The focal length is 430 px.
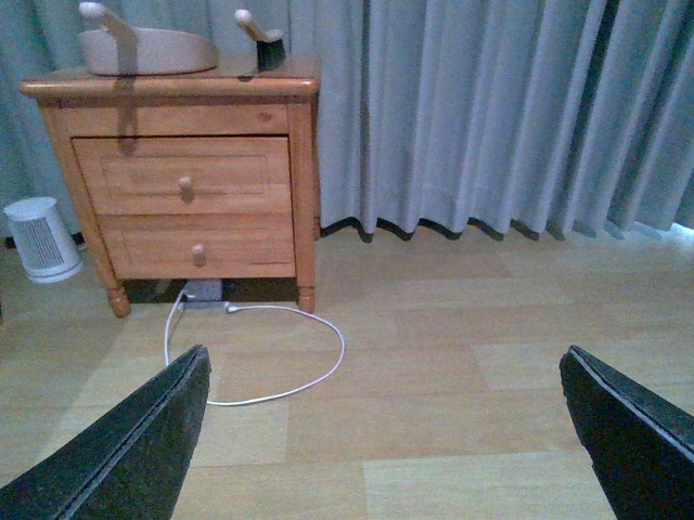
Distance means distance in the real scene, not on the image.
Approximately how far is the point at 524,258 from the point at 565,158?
11.46 inches

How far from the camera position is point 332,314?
1009mm

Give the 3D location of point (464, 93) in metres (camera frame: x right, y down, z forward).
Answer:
(0.291, -0.422, 1.057)

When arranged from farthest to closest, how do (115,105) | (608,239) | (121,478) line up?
(608,239)
(115,105)
(121,478)

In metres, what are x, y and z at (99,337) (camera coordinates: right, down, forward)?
(-0.546, 0.161, 0.947)

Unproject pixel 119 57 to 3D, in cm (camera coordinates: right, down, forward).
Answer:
(-39.2, -35.9, 74.0)

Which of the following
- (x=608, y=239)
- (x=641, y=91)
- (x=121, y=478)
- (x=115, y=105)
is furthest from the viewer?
(x=608, y=239)

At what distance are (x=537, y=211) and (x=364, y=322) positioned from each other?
63.8cm

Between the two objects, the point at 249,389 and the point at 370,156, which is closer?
the point at 249,389

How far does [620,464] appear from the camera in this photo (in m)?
0.081

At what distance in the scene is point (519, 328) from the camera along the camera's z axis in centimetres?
96.0

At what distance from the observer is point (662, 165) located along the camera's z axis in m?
1.184

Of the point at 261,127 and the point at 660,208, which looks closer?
the point at 261,127

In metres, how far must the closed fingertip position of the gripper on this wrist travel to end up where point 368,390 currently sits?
0.744

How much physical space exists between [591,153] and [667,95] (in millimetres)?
205

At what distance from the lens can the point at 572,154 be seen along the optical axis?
1159mm

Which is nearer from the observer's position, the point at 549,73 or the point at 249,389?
the point at 249,389

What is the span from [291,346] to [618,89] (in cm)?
101.8

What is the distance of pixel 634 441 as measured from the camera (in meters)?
0.078

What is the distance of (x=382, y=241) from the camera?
1.308m

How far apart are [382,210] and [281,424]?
70.7 centimetres

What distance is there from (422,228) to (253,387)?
774 mm

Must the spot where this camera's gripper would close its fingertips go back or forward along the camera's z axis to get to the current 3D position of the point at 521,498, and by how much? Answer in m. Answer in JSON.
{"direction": "forward", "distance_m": 0.530}

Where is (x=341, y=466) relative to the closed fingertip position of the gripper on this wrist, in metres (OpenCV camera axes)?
(-0.016, 0.295, 0.575)

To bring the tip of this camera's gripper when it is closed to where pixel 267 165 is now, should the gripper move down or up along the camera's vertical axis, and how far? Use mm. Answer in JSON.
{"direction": "up", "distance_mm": 212}

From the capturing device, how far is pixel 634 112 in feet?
3.533

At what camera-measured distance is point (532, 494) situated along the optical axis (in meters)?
0.636
